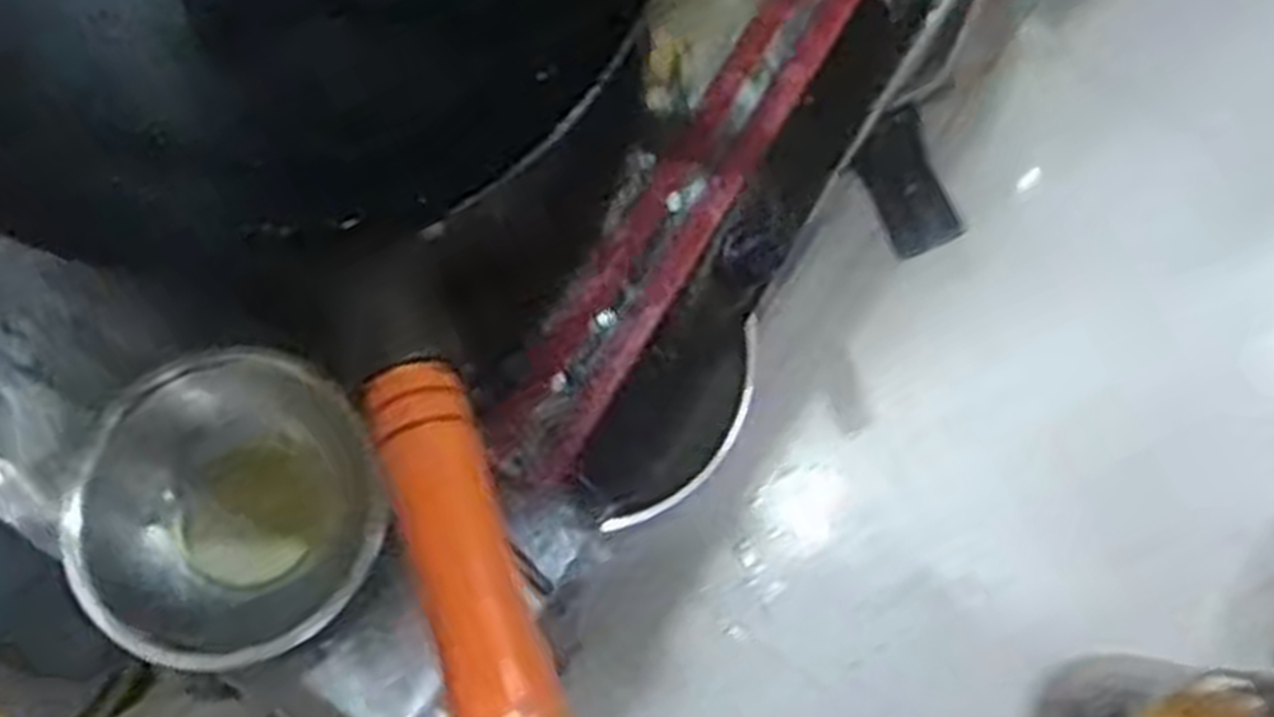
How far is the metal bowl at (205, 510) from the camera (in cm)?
67.0
